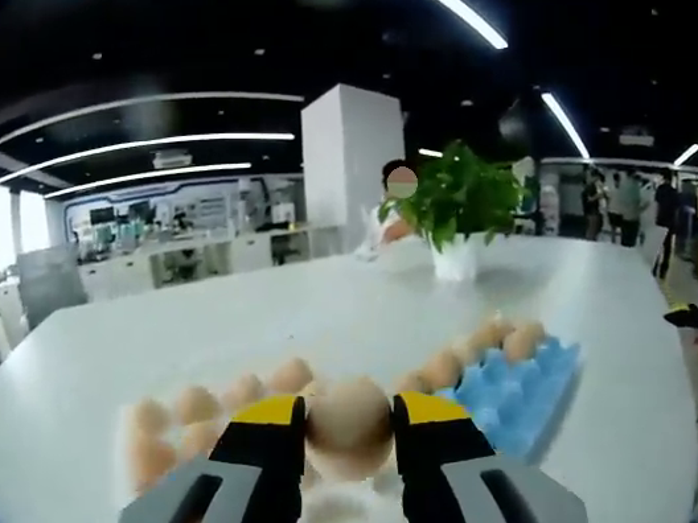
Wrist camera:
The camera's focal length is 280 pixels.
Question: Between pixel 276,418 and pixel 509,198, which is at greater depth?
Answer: Pixel 509,198.

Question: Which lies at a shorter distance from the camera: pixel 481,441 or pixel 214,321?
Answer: Pixel 481,441.

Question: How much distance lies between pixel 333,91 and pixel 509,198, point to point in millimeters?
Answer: 3310 mm.

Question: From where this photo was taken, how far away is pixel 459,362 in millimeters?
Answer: 258 mm.

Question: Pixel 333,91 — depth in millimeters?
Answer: 3143 mm.

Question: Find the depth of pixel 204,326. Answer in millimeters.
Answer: 495 mm.

